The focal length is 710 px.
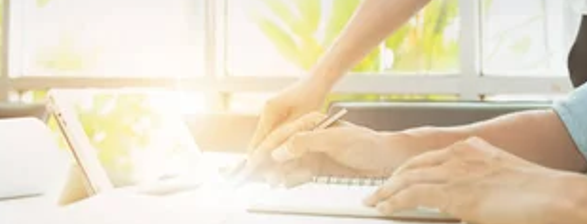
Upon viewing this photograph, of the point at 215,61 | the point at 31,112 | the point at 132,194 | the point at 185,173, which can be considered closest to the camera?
the point at 132,194

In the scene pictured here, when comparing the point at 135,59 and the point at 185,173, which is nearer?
the point at 185,173

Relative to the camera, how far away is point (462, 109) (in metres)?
1.57

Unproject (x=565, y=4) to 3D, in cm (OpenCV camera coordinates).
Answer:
(102, -40, 260)

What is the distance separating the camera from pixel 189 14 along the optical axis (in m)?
3.42

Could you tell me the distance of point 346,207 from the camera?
0.84 metres

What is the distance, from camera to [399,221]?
0.78 meters

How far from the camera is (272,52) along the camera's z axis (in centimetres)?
324

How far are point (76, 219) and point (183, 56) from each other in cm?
271

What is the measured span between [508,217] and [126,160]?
0.62 m

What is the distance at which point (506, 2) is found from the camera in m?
2.71

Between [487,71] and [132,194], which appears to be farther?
[487,71]

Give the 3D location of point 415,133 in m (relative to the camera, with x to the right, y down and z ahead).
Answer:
(0.20, 0.04, 1.15)

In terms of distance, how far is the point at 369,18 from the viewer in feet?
4.40

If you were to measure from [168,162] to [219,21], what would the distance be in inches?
88.7

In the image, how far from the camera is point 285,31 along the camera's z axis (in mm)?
3149

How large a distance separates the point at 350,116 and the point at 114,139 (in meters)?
0.68

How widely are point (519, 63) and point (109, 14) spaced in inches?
80.8

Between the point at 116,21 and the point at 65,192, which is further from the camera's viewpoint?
the point at 116,21

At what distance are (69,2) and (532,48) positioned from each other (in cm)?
236

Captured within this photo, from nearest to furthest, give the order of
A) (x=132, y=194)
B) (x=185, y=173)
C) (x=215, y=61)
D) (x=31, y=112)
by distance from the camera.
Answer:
(x=132, y=194)
(x=185, y=173)
(x=31, y=112)
(x=215, y=61)

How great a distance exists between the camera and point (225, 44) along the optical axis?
3.39m

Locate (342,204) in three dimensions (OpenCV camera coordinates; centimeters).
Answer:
(6, 11, 88)
